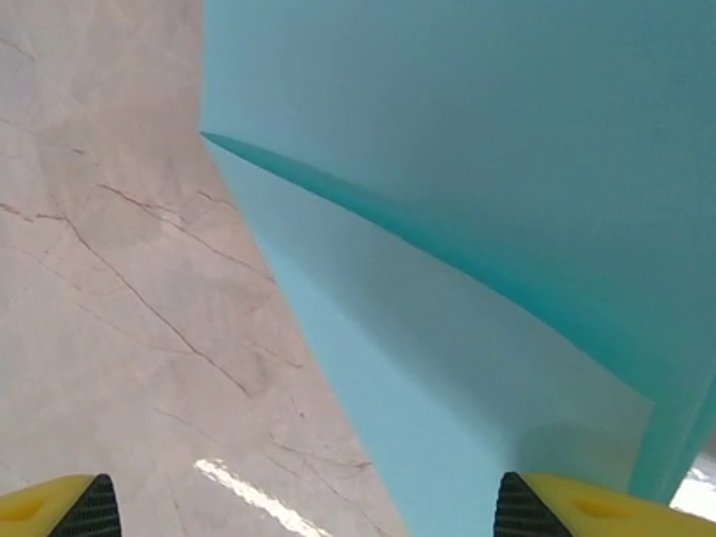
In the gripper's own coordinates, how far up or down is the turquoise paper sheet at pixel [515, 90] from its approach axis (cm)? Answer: 4.9 cm up
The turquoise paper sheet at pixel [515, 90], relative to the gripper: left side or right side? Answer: right
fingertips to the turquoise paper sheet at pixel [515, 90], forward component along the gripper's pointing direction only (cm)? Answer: about 3.2 cm
